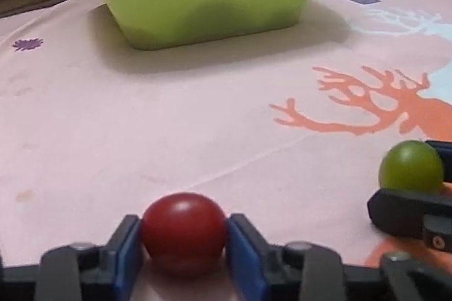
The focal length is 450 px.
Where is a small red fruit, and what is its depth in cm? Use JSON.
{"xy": [184, 233], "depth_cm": 13.8}
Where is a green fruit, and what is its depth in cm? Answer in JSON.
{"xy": [411, 166], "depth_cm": 16.1}
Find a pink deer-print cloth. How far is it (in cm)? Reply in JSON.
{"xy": [71, 129], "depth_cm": 23.2}
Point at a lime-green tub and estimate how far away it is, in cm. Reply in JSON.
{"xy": [210, 3], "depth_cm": 28.9}
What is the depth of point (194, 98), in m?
0.250
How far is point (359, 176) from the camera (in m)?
0.189
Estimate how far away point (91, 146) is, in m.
0.217
